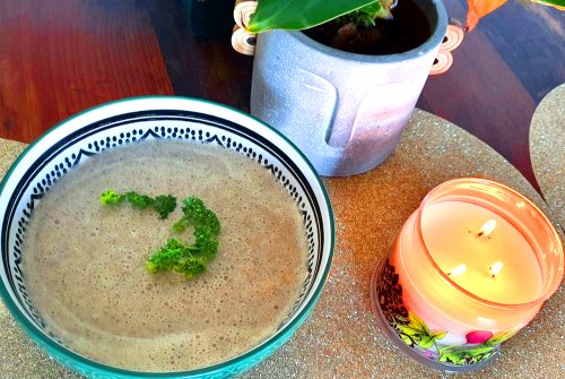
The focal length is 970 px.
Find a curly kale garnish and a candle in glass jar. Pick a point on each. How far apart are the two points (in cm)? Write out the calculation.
Curly kale garnish: pixel (176, 247), depth ≈ 49.7 cm
Candle in glass jar: pixel (481, 252), depth ≈ 52.2 cm
Difference in the image plane ≈ 16.2 cm
Depth difference = 52.2 − 49.7 = 2.5 cm
Total distance = √(difference in the image plane² + depth difference²) = √(16.2² + 2.5²) = 16.4 cm
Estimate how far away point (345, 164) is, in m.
0.578
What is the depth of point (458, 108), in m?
0.662
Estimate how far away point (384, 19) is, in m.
0.554
